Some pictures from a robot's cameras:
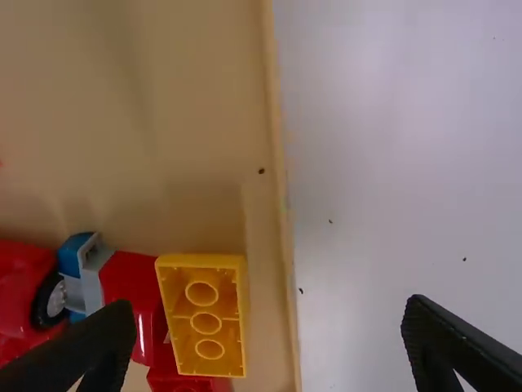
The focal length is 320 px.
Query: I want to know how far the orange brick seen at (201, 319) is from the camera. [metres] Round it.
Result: Seen from the camera, the orange brick seen at (201, 319) lies at a depth of 0.14 m.
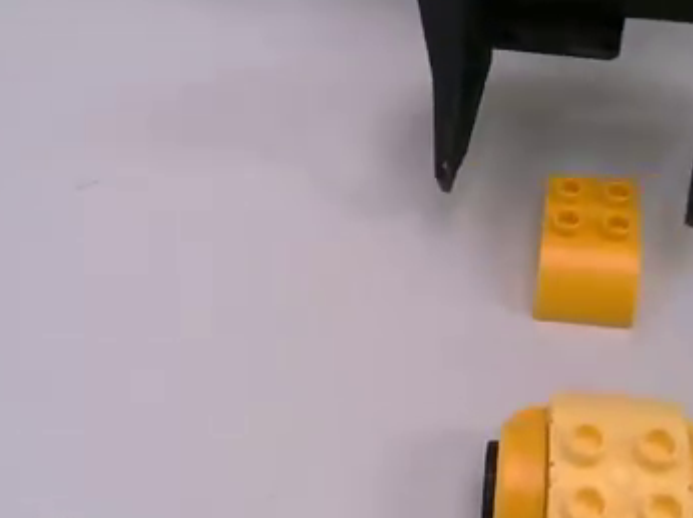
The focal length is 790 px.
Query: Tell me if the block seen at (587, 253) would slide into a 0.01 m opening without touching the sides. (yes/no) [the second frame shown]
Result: No.
